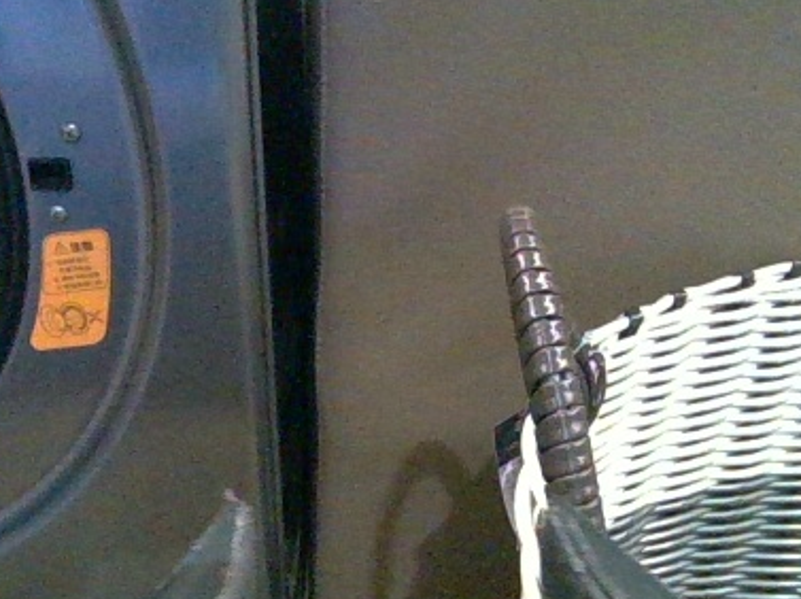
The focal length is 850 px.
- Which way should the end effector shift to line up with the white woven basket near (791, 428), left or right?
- Right.
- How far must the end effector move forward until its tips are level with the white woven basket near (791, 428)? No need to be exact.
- 27 cm.
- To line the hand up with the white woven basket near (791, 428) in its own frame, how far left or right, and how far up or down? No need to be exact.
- 24 cm to the right, 19 cm down.
